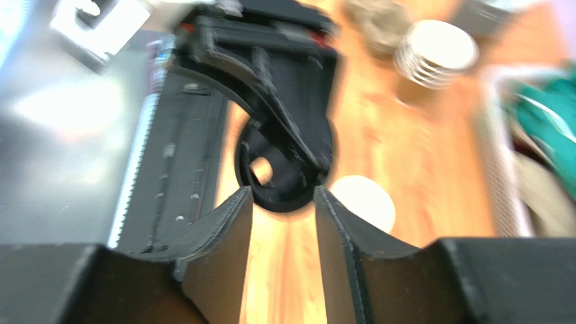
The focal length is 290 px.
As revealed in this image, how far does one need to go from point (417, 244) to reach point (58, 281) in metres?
0.53

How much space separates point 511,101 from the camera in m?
0.47

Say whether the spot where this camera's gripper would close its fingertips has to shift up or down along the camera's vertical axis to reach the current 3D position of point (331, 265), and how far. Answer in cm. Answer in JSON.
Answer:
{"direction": "down", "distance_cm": 1.8}

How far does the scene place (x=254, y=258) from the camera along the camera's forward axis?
475 millimetres

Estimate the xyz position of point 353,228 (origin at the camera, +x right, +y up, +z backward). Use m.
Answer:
(0.022, -0.021, -0.091)

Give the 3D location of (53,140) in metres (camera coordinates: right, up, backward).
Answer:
(-0.437, 0.039, -0.544)

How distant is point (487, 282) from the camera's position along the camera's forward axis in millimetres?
31

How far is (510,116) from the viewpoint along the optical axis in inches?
17.72

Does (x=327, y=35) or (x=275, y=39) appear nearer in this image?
(x=275, y=39)

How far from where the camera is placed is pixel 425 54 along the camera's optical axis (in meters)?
0.43

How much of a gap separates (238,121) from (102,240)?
1.024 ft

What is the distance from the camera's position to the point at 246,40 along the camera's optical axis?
0.508ft

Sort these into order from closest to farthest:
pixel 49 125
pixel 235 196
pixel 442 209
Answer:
pixel 235 196 → pixel 442 209 → pixel 49 125

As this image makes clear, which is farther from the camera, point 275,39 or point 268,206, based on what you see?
point 268,206

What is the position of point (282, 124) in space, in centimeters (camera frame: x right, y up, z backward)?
(-0.1, 2.4, -19.4)

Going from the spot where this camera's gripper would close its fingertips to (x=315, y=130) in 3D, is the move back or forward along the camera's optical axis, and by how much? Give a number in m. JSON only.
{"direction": "forward", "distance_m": 0.054}

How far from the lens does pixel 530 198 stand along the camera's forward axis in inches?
15.17

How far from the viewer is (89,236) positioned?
48.3 centimetres

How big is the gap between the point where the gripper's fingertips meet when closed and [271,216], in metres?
0.36

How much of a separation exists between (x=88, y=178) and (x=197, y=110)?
0.23m

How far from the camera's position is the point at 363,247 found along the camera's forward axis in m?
0.07

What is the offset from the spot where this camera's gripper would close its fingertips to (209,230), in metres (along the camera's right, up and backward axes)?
(-0.023, -0.005, 0.059)

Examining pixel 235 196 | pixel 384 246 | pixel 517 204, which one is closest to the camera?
pixel 384 246

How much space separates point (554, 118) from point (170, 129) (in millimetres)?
611

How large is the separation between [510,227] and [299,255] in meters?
0.33

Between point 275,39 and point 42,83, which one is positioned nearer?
point 275,39

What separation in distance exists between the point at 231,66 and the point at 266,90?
0.03 m
